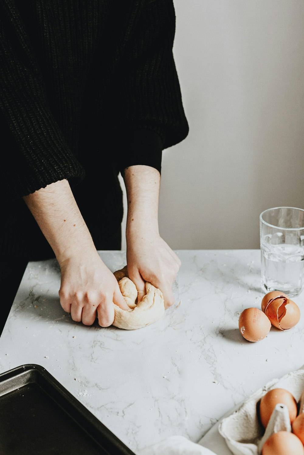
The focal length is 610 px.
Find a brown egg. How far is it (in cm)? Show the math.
Pixel: (275, 400)
Edge pixels: (260, 411), (294, 397)
Span in pixels = sqrt((294 - 260)^2 + (411 - 397)^2) = 37 px
True span ≈ 4.1 cm
Depth = focal length * true span / span in pixels = 610 * 4.1 / 37 = 67.6 cm
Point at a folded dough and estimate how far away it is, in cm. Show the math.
Pixel: (140, 309)
Edge pixels: (122, 268), (146, 325)
Span in pixels = sqrt((146 - 122)^2 + (325 - 268)^2) = 62 px
True span ≈ 8.7 cm
Depth = focal length * true span / span in pixels = 610 * 8.7 / 62 = 85.6 cm
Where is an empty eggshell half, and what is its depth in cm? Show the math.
Pixel: (282, 312)
Edge pixels: (262, 301), (297, 323)
Span in pixels = sqrt((297 - 262)^2 + (323 - 301)^2) = 41 px
True span ≈ 5.8 cm
Depth = focal length * true span / span in pixels = 610 * 5.8 / 41 = 86.3 cm
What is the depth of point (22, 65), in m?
0.87
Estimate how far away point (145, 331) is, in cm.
86.0
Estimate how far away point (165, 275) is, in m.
0.91
